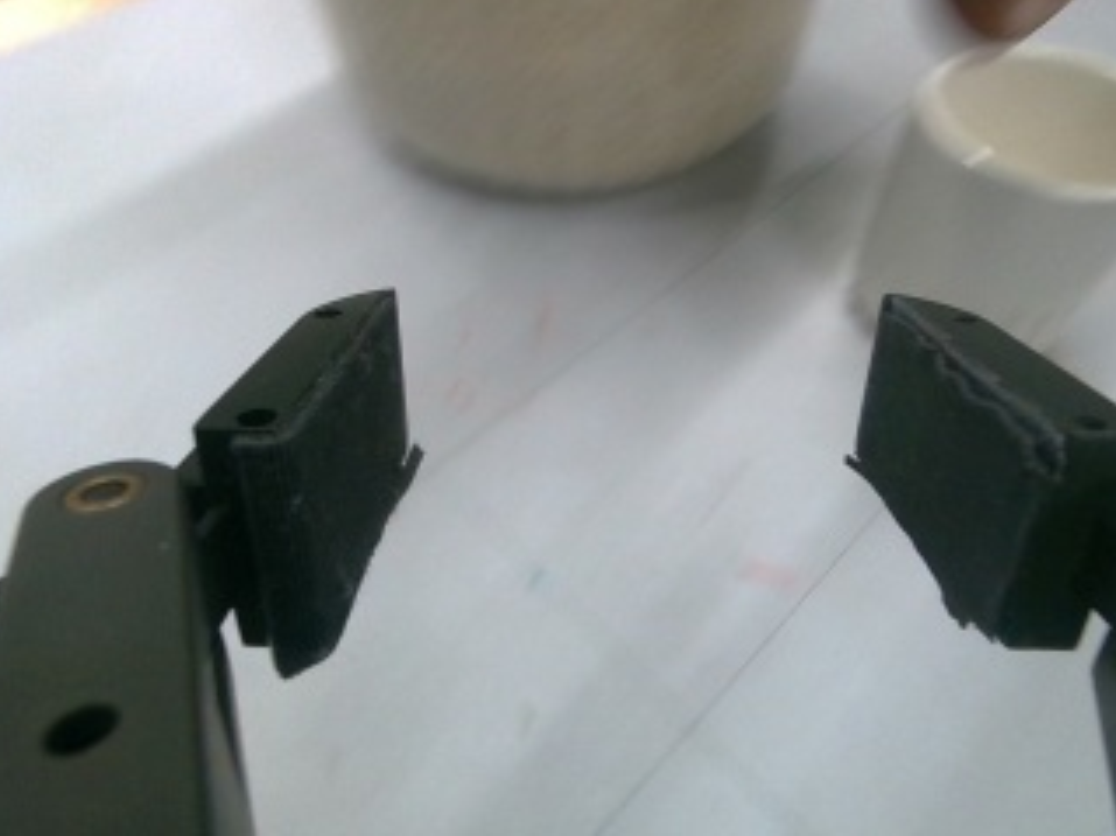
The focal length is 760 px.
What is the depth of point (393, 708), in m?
0.17
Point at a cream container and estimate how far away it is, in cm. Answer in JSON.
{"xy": [571, 85], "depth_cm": 21.2}
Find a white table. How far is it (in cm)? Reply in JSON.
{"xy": [54, 295], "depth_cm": 24.1}
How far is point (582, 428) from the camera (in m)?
0.21
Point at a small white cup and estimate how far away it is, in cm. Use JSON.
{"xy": [1030, 183], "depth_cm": 16.9}
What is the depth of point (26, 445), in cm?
20.8
